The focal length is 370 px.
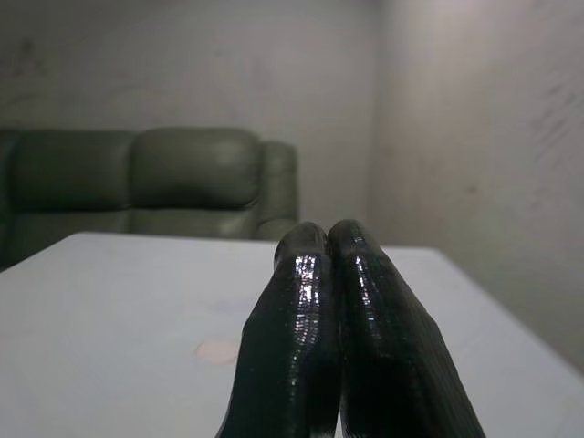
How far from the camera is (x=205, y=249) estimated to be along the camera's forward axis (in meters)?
0.840

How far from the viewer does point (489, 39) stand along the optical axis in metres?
0.800

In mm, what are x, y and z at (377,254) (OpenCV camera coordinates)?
(18, 8, 77)

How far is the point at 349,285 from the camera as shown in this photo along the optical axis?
71 millimetres

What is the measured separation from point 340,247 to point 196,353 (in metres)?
0.371

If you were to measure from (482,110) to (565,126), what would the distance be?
24.0cm

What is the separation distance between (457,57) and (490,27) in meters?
0.117

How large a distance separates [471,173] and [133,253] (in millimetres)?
785

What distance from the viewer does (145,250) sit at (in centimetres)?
83.5

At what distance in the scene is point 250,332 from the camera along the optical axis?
64mm

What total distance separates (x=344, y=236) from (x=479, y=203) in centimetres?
84.5

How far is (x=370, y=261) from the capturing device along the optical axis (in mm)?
74

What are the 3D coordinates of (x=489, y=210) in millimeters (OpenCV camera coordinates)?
(428, -8, 802)

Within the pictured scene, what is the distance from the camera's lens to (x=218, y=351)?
0.409m

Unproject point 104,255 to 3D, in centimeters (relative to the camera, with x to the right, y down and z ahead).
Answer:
(-40.8, 9.2, 80.9)

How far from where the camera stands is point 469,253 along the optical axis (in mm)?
860

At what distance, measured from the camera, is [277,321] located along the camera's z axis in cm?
6.3

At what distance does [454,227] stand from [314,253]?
3.067 feet
